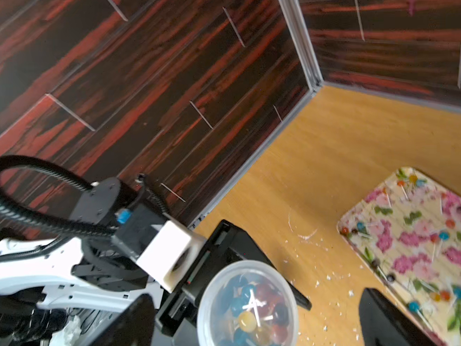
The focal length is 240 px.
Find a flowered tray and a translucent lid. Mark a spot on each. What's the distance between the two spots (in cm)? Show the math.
Flowered tray: pixel (456, 265), depth ≈ 40.6 cm
Translucent lid: pixel (247, 314), depth ≈ 13.6 cm
Gap in the image plane ≈ 36.2 cm
Depth gap = 40.6 - 13.6 = 27.0 cm
Total distance = sqrt(gap in the image plane^2 + depth gap^2) = sqrt(36.2^2 + 27.0^2) = 45.2 cm
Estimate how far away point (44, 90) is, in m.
0.50
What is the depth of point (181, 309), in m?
0.21
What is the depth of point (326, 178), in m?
0.64
